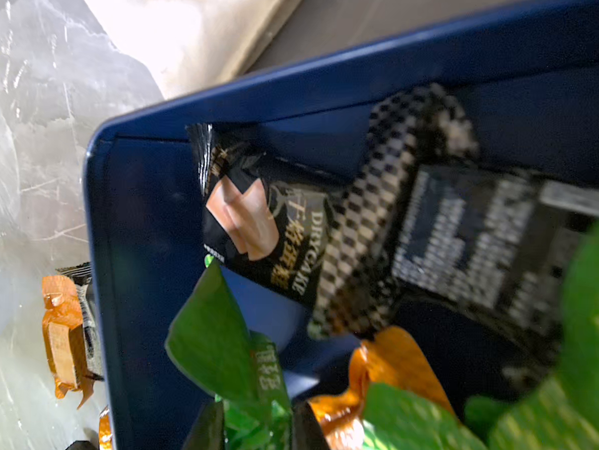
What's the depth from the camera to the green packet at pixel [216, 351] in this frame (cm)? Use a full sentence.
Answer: Seen from the camera, the green packet at pixel [216, 351] lies at a depth of 9.6 centimeters.
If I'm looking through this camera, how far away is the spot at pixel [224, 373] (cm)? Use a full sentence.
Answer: The range from the camera to the spot at pixel [224, 373] is 9.3 centimeters.
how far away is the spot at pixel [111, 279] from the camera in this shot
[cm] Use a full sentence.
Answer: Seen from the camera, the spot at pixel [111, 279] lies at a depth of 11.4 centimeters.
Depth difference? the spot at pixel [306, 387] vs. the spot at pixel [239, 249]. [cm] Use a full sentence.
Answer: The extra depth of the spot at pixel [306, 387] over the spot at pixel [239, 249] is 2.1 centimeters.
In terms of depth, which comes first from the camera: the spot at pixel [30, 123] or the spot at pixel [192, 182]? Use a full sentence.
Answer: Of the spot at pixel [192, 182] and the spot at pixel [30, 123], the one nearer the lens is the spot at pixel [192, 182].
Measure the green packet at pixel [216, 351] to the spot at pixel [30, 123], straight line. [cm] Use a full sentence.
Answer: Measured in 3D, the distance from the green packet at pixel [216, 351] to the spot at pixel [30, 123] is 25.2 centimeters.
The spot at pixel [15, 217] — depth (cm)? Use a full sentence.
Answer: The spot at pixel [15, 217] lies at roughly 26.7 centimeters from the camera.
